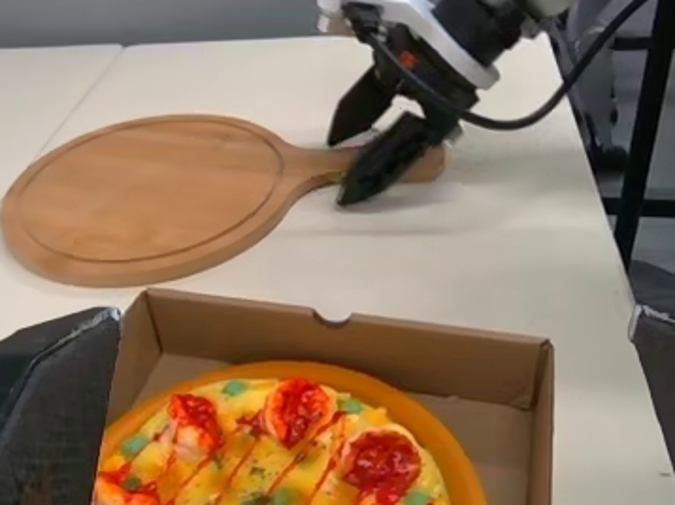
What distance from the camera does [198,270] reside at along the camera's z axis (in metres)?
0.427

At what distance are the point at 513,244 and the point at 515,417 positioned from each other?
0.408ft

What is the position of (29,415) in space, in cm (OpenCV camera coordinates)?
(-2.9, 1.5, 6.9)

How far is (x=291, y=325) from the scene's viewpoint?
33.6 centimetres

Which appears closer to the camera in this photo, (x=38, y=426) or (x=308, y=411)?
(x=38, y=426)

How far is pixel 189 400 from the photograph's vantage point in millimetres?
316

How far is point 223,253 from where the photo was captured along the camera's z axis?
0.430m

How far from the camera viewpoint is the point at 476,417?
0.329 m

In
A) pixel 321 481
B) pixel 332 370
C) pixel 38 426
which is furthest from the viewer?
pixel 332 370

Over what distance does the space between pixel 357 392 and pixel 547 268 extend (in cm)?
14.1

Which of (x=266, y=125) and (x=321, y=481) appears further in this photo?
(x=266, y=125)

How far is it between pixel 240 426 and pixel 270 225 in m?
0.171

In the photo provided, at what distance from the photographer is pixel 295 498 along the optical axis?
27.4 cm

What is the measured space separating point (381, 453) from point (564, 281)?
160 mm

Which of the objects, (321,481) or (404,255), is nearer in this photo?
(321,481)

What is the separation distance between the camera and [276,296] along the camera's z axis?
0.404 metres

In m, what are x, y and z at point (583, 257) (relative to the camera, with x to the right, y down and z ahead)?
(0.134, 0.002, 0.409)

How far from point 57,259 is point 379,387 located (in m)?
0.221

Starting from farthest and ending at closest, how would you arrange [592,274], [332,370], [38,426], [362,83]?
[362,83]
[592,274]
[332,370]
[38,426]

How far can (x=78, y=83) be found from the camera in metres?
0.662

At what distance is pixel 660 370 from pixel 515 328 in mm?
281

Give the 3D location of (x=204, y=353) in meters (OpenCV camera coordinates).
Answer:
(-0.064, 0.048, 0.358)

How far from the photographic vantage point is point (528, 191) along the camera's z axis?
46.2 cm
